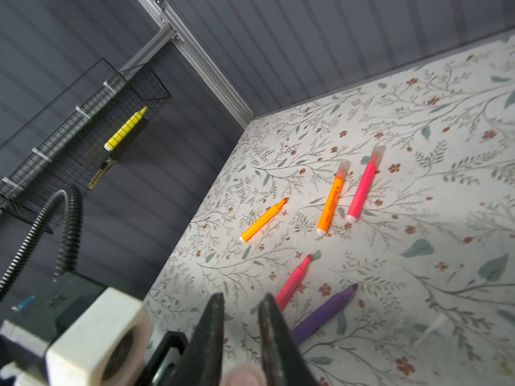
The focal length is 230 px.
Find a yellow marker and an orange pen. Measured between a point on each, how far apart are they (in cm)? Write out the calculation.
Yellow marker: at (271, 212), depth ≈ 45.7 cm
Orange pen: at (334, 196), depth ≈ 38.0 cm
Difference across the image ≈ 10.0 cm
Depth difference = 45.7 - 38.0 = 7.7 cm
Total distance = sqrt(difference across the image^2 + depth difference^2) = sqrt(10.0^2 + 7.7^2) = 12.6 cm
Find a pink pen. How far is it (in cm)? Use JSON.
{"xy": [377, 153], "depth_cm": 37.5}
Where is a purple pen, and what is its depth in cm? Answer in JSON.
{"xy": [329, 309], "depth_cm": 28.3}
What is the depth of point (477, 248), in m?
0.236
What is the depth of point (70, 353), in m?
0.082
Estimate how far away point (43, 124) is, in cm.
52.5
